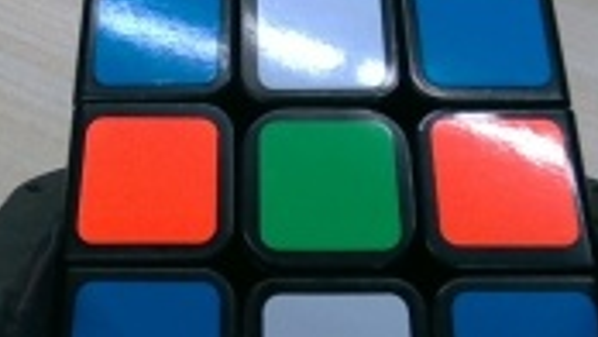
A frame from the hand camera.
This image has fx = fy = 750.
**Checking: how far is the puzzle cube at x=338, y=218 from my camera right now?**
around 84mm

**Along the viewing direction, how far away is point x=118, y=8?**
around 94mm

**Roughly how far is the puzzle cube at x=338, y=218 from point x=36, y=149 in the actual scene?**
around 83mm

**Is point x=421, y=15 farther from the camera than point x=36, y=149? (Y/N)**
N

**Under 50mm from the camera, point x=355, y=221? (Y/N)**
N

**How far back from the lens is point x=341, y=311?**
around 80mm

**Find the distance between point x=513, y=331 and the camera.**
around 80mm

